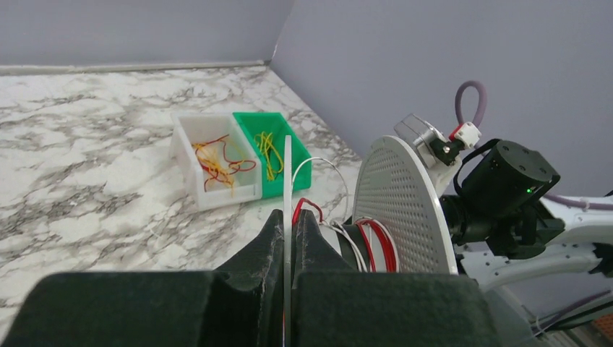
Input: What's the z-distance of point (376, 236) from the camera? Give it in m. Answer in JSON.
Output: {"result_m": 0.197}
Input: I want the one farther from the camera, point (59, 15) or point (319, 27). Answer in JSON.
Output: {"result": "point (319, 27)"}
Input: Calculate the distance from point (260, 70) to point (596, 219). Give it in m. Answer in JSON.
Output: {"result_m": 0.863}
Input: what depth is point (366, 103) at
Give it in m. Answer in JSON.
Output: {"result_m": 0.870}
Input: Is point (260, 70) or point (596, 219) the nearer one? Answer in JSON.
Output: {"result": "point (596, 219)"}
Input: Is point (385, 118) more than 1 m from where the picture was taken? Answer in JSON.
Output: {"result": false}
